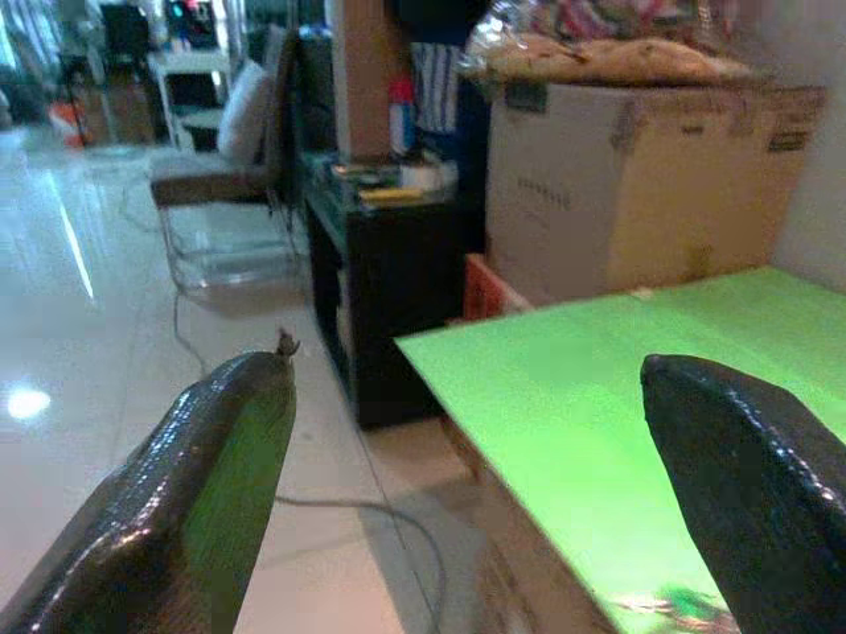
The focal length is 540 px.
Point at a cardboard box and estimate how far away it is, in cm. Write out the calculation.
Position in the image: (621, 188)
Opposite edges: (653, 286), (656, 89)
Span in the image = √((656 - 653)² + (286 - 89)²) = 197 px
Real span ≈ 25.1 cm
Depth = focal length · real span / span in the image = 540 · 25.1 / 197 = 68.8 cm
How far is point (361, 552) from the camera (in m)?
0.938
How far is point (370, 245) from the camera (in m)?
0.960
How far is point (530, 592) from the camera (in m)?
0.592
